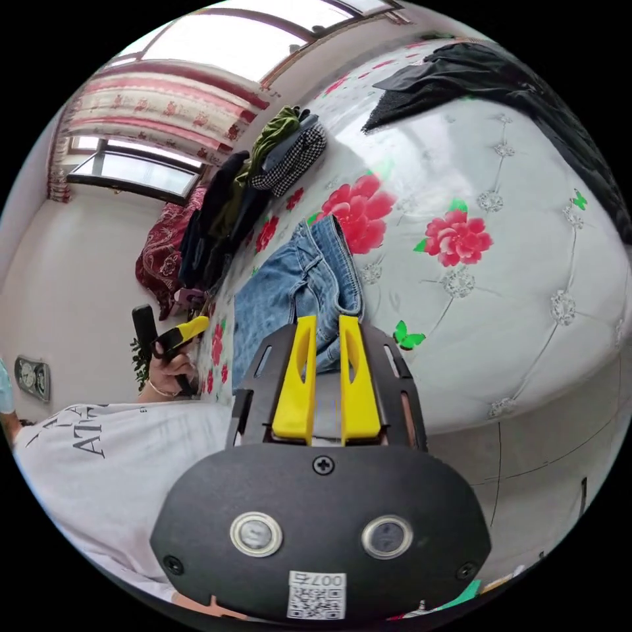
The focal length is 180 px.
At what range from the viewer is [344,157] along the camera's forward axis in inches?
13.29

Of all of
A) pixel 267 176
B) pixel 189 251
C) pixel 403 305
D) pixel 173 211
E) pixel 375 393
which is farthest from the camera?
pixel 173 211

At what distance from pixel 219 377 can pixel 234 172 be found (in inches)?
32.20

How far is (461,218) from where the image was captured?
0.520ft

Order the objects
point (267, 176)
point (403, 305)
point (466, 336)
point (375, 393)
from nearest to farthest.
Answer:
point (375, 393), point (466, 336), point (403, 305), point (267, 176)

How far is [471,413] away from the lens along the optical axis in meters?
0.128

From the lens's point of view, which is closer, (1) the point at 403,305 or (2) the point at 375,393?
(2) the point at 375,393

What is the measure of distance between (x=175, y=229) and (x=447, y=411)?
68.66 inches

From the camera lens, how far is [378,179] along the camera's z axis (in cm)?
25.8

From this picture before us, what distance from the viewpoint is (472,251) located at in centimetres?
14.9

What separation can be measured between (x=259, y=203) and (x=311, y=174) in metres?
0.299

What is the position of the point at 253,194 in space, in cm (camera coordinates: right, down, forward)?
(-24.1, -47.2, 56.5)

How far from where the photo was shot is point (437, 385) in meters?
0.160

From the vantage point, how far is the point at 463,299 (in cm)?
15.4

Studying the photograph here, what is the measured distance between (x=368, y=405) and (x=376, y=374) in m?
0.016

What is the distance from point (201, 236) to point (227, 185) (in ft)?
0.941

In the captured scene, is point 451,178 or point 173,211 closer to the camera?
point 451,178

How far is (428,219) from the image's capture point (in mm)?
190

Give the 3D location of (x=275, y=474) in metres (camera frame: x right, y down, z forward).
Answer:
(-0.012, 0.043, 0.042)

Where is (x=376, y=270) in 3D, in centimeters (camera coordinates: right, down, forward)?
(8.1, -7.1, 24.0)

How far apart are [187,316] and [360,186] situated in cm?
159.3

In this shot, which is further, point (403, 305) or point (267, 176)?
point (267, 176)

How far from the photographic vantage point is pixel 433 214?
0.610 feet
